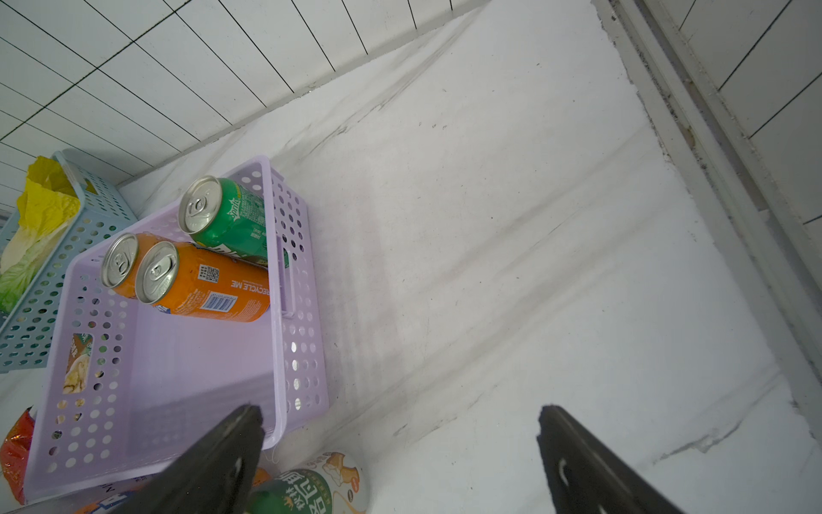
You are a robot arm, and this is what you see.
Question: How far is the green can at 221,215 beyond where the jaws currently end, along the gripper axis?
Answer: 18.2cm.

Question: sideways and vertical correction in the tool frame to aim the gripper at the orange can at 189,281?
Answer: Left by 19.0cm, down by 4.5cm.

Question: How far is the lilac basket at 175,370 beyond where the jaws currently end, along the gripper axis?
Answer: 20.9cm.

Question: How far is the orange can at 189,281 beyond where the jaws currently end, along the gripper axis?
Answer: 15.7cm.

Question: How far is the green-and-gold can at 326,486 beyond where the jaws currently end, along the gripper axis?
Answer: 6.2cm.

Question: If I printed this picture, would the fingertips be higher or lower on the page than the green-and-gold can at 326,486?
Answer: Higher.

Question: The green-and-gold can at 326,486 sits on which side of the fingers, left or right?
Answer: Left.

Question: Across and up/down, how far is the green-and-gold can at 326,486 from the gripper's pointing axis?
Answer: Left by 5.8cm, down by 15.9cm.

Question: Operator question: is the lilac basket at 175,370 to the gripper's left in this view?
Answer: Yes.

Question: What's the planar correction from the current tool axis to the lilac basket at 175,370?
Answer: Left by 29.5cm, down by 20.3cm.

